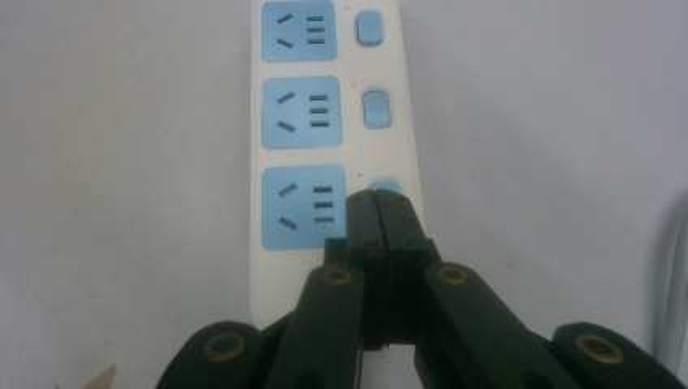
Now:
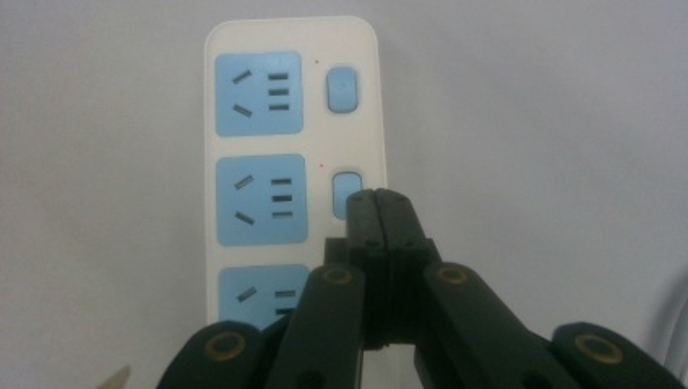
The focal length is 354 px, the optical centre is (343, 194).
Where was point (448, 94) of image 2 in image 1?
[455, 51]
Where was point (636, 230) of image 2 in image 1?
[632, 163]
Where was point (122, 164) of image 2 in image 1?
[169, 105]
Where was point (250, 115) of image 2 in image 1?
[292, 47]
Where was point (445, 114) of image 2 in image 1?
[454, 66]
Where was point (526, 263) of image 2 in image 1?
[536, 190]
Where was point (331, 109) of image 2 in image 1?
[360, 43]
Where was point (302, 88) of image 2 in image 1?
[335, 27]
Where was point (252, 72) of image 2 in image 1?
[293, 15]
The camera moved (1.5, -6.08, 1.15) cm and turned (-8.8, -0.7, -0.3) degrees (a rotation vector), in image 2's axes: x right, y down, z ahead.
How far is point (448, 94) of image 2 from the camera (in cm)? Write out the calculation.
Match in image 1: (455, 51)
Lens distortion: small
With the camera's turn undone = (455, 51) rotated by (8.8, 0.7, 0.3) degrees = (470, -17)
Parallax in y = -17 − 94 = -111 px
Pixels from centre = -17 − 194 = -211 px
Depth = (focal length × move down − pixels from centre × move ahead) / parallax = (354 × (-6.08) − (-211) × 1.15) / (-111) = (-2152.32 − (-242.65)) / (-111) = -1909.67 / (-111) = 17.2 cm
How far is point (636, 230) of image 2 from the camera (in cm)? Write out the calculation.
Match in image 1: (632, 163)
Lens distortion: small
With the camera's turn undone = (632, 163) rotated by (8.8, 0.7, 0.3) degrees = (647, 108)
Parallax in y = 108 − 230 = -122 px
Pixels from centre = 108 − 194 = -86 px
Depth = (focal length × move down − pixels from centre × move ahead) / parallax = (354 × (-6.08) − (-86) × 1.15) / (-122) = (-2152.32 − (-98.9)) / (-122) = -2053.42 / (-122) = 16.8 cm
